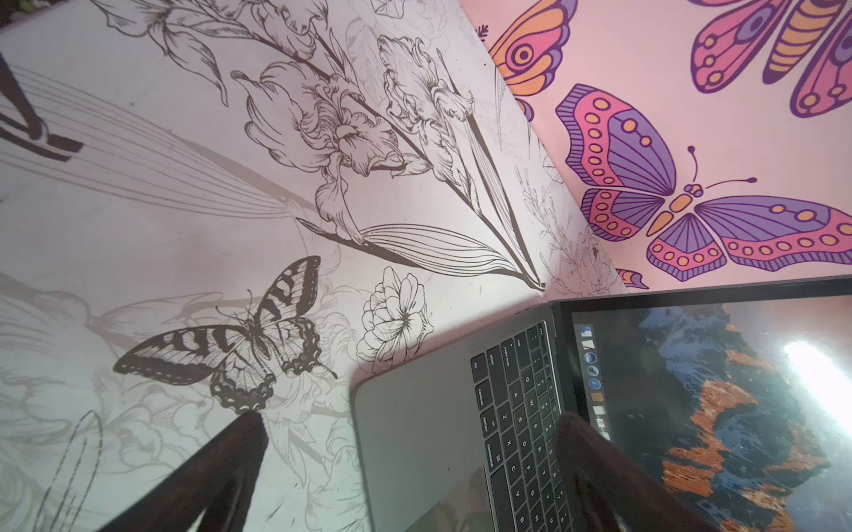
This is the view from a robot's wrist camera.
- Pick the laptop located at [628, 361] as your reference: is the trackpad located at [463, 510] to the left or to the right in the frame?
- left
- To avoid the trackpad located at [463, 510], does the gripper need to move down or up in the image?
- up
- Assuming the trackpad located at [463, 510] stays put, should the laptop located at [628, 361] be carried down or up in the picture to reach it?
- down
